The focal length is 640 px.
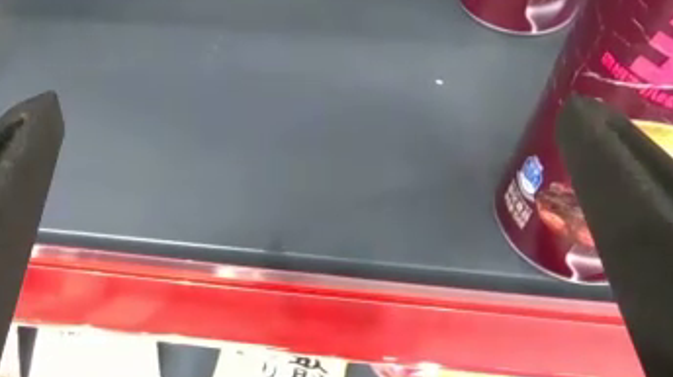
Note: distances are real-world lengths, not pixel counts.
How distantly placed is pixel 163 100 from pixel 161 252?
0.086 meters

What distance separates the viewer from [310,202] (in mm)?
286

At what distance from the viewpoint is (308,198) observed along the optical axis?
28.8cm

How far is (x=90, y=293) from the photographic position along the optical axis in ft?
0.898

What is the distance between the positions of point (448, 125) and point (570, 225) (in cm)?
8.8

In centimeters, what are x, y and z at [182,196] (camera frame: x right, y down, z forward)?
(-6.9, 0.4, 28.4)

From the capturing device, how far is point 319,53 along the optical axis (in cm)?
34.0

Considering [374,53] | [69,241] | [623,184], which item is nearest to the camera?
[623,184]

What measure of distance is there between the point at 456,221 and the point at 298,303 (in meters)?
0.076

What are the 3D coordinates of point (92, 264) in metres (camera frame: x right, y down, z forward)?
(-0.104, 0.033, 0.268)

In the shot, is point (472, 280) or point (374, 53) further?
point (374, 53)

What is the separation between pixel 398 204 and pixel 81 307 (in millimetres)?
147

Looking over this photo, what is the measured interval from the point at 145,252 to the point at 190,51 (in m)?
0.121

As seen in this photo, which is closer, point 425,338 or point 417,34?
point 425,338

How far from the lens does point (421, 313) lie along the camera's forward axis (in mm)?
275

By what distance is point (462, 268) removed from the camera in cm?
27.4

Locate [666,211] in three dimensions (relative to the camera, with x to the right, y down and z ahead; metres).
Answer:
(0.046, 0.003, 0.098)

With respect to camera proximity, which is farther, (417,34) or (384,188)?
(417,34)

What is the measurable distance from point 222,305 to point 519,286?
122mm

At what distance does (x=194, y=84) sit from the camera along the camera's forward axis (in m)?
0.322

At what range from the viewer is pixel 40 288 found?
0.274 metres

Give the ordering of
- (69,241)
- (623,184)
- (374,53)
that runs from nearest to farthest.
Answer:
(623,184) < (69,241) < (374,53)

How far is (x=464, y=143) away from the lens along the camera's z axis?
310mm
